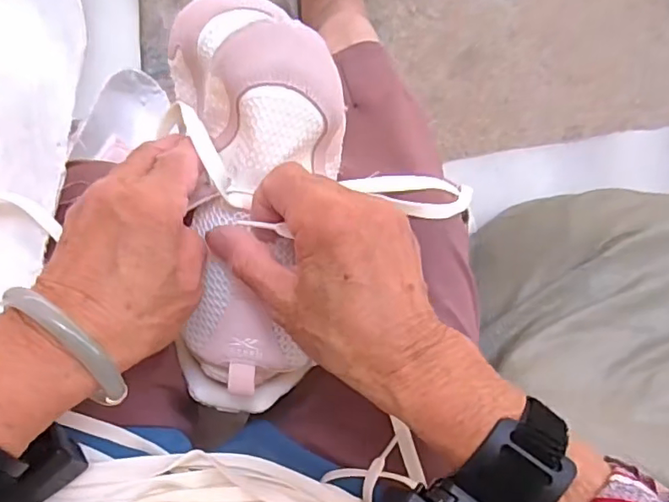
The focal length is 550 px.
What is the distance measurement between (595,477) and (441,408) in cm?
6.9

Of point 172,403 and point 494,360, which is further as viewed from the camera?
point 494,360

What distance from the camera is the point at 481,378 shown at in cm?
24.7

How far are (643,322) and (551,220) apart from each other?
0.442 feet

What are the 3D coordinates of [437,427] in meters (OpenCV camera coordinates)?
(0.043, 0.077, 0.233)

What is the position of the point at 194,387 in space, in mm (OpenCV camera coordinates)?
(-90, 89, 337)

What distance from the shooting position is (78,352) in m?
0.209

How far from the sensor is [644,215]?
58.4cm

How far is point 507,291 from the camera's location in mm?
579

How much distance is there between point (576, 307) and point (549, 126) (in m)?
0.322

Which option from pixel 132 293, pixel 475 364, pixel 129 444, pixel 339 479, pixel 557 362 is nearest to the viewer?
pixel 132 293

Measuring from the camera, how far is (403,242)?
26.7 cm

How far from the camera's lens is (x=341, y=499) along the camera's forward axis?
283 mm

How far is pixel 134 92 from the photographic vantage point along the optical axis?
0.564 m

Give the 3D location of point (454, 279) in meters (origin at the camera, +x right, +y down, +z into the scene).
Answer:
(0.070, 0.021, 0.347)

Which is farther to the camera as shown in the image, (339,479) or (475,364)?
(339,479)

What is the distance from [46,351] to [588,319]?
501mm

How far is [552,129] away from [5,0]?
674mm

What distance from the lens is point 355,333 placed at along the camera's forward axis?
0.242m

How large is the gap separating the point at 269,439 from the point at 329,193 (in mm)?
187

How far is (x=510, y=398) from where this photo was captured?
24.8 cm

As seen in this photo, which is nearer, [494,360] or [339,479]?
[339,479]

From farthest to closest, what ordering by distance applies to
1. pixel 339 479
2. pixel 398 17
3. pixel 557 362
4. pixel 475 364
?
pixel 398 17 > pixel 557 362 > pixel 339 479 > pixel 475 364
